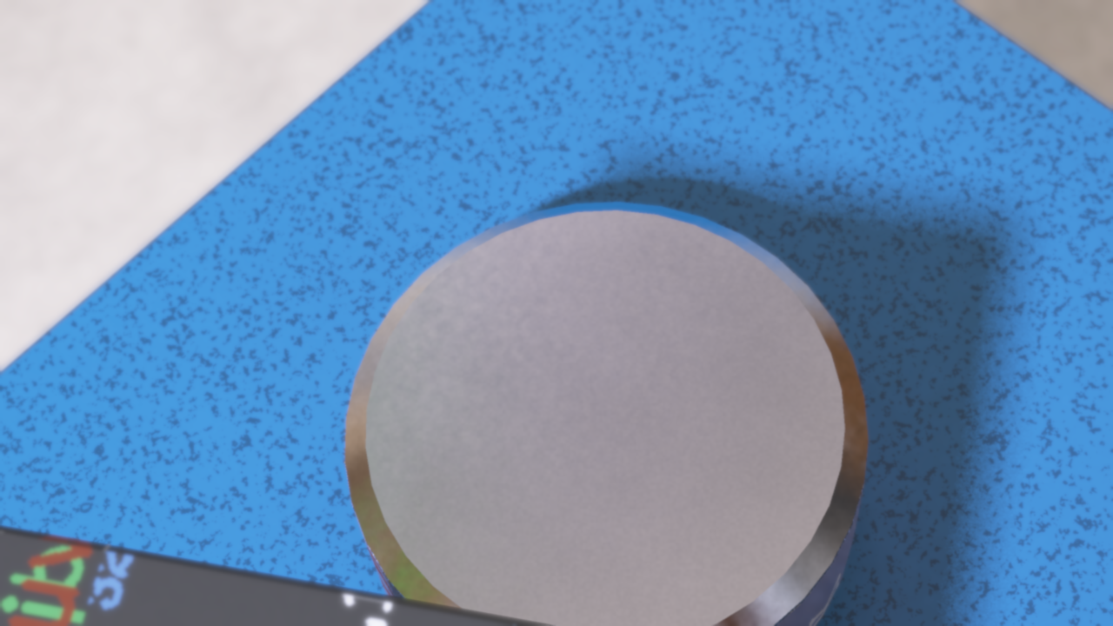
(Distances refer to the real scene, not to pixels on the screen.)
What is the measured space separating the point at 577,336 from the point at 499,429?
2.1cm

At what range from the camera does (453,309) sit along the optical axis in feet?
1.10

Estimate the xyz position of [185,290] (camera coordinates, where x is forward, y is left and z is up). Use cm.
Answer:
(38.1, 7.0, 0.4)

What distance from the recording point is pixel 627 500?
1.047 ft

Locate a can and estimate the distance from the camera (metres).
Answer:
(609, 428), 0.325 metres

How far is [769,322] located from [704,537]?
1.53 inches

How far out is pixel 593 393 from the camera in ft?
1.08

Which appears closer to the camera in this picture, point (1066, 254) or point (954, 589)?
point (954, 589)

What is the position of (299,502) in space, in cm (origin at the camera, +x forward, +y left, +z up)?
(36.0, 4.6, -3.4)

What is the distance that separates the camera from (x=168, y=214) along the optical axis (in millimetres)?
1403

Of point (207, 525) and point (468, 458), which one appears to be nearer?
point (468, 458)

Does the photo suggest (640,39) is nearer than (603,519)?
No

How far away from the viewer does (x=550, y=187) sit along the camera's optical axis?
15.21 inches

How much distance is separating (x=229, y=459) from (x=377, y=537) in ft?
0.18

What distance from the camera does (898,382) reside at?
364mm

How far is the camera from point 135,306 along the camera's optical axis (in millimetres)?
380

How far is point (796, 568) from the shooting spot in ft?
1.03

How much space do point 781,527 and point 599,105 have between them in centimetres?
11.1
